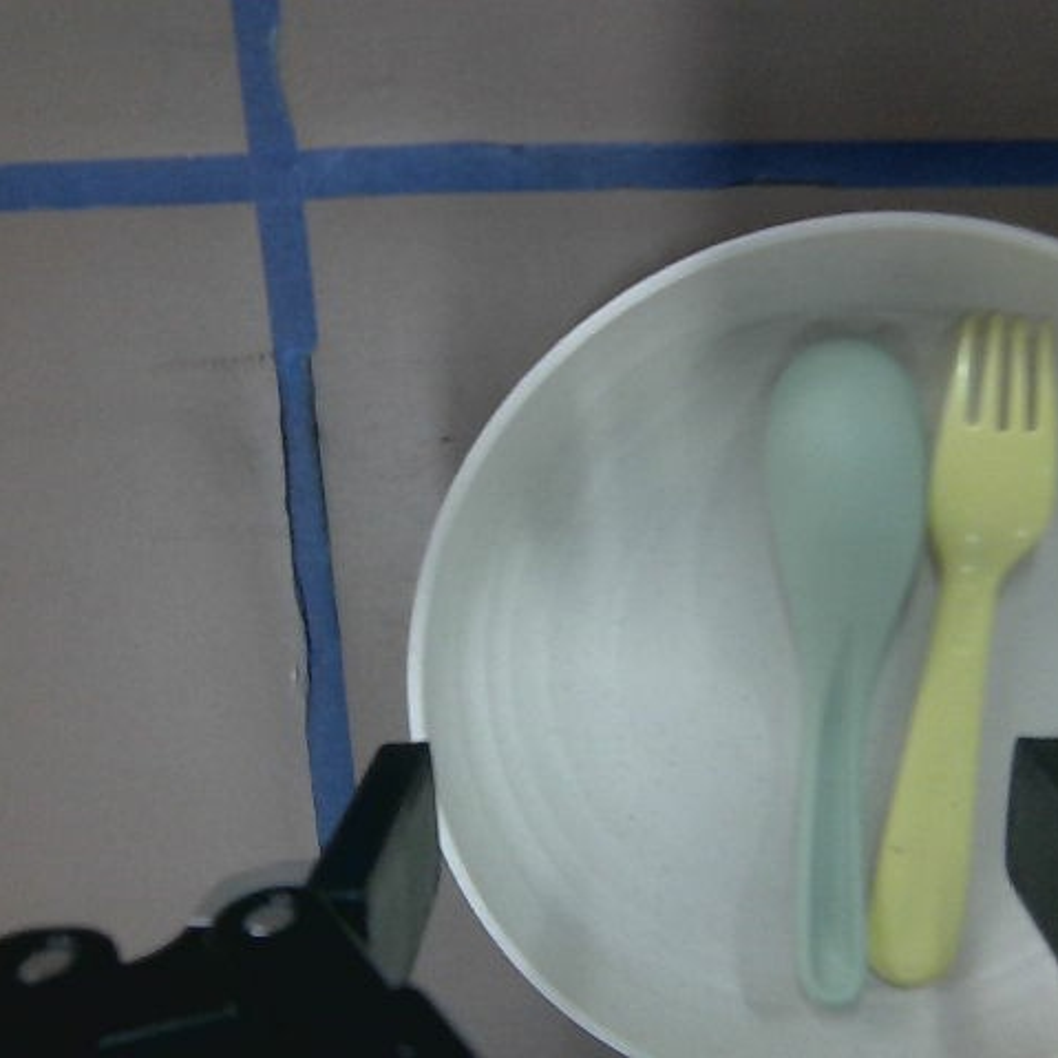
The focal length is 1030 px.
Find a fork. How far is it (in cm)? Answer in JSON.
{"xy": [961, 663], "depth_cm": 23.0}
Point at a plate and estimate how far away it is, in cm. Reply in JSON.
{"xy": [610, 729], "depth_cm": 24.3}
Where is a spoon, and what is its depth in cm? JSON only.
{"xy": [840, 573], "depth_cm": 22.6}
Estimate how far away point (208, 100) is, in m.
0.214
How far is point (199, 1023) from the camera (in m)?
0.095
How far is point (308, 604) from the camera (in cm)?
23.9
